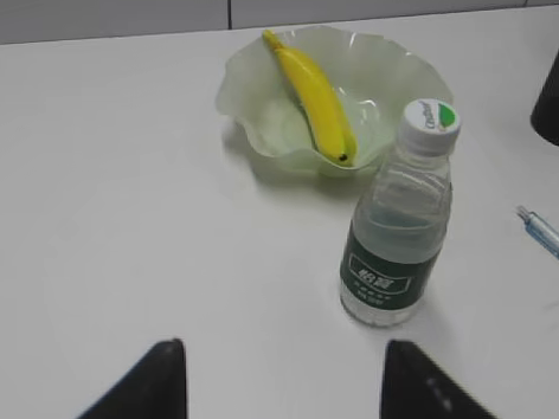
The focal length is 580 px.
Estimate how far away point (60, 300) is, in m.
0.42
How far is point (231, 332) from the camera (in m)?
0.41
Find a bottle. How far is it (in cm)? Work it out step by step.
Location: (397, 232)
Edges: (361, 198), (446, 226)
Size in pixels = sqrt((446 - 361)^2 + (226 - 198)^2) = 89 px
Physical size ≈ 5.2 cm
Distance from the camera = focal length * physical size / size in pixels = 580 * 5.2 / 89 = 33.9 cm
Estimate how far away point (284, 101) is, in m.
0.59
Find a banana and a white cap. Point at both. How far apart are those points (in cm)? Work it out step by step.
Banana: pixel (332, 129), depth ≈ 49.6 cm
White cap: pixel (429, 128), depth ≈ 30.5 cm
Offset across the image ≈ 4.3 cm
Depth offset = 49.6 - 30.5 = 19.1 cm
Straight-line distance = sqrt(offset across the image^2 + depth offset^2) = sqrt(4.3^2 + 19.1^2) = 19.6 cm
